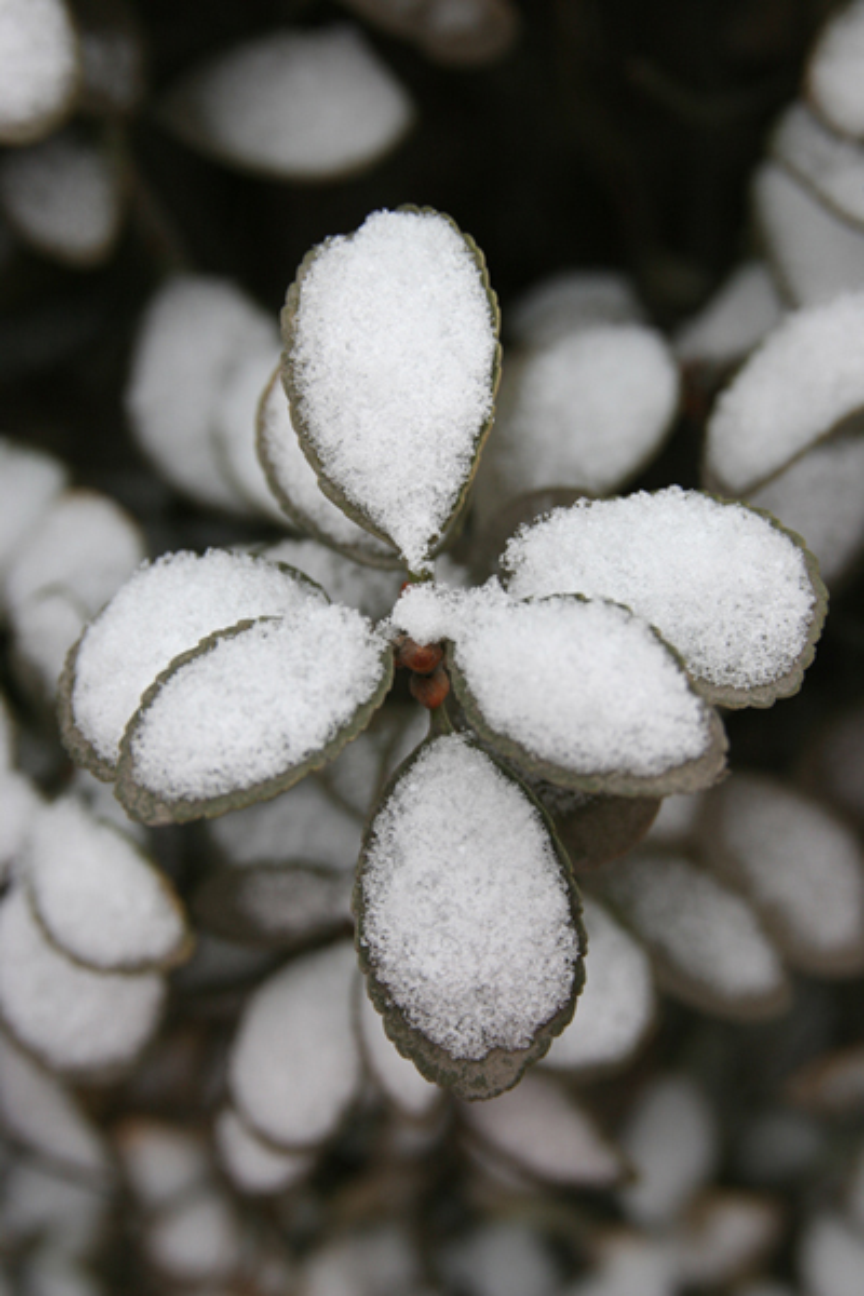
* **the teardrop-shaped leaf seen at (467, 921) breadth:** 2.0 centimetres
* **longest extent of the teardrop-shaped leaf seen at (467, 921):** 3.3 centimetres
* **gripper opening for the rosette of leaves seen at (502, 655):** 7.1 centimetres
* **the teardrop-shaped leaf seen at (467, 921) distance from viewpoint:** 13.4 centimetres
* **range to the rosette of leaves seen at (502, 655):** 13.1 centimetres
